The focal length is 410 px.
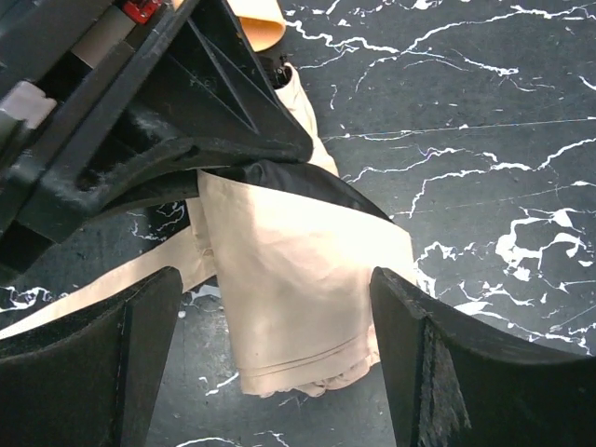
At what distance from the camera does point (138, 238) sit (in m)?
0.215

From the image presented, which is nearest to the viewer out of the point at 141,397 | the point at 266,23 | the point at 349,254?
the point at 141,397

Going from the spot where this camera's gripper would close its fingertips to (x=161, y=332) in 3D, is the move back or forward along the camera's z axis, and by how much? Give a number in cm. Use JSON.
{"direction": "back", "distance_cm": 2.2}

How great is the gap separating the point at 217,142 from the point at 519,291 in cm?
16.3

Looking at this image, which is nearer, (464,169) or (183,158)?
(183,158)

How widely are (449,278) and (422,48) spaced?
0.119 m

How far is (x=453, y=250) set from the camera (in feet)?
0.662

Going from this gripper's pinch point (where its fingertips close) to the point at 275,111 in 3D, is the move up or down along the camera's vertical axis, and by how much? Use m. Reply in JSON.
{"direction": "up", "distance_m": 0.065}

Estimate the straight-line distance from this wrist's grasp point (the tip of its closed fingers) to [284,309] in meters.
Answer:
0.018

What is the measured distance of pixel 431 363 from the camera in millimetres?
86

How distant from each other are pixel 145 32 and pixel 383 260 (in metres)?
0.114

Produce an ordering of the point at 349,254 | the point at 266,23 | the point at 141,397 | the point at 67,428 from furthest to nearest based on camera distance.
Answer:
the point at 266,23 → the point at 349,254 → the point at 141,397 → the point at 67,428

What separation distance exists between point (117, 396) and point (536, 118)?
0.217 metres

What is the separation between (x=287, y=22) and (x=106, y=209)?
0.144 metres

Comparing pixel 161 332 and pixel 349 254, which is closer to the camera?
pixel 161 332

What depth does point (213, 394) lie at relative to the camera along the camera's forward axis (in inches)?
8.12

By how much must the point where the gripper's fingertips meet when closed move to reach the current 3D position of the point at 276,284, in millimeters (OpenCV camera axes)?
(1, 4, 6)

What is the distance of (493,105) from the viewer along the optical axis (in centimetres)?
20.5

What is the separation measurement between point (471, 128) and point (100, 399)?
197mm

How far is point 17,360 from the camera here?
6.2cm

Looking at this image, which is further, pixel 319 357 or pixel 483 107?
pixel 483 107

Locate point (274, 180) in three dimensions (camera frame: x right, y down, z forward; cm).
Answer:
(-0.9, -1.6, 15.0)

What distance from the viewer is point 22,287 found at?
0.717ft

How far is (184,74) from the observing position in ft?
0.438

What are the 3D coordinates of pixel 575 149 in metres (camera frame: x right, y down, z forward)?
(0.139, -0.037, 0.201)

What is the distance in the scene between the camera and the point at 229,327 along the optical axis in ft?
0.549

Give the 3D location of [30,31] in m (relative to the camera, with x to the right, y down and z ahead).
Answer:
(-0.056, -0.041, 0.084)
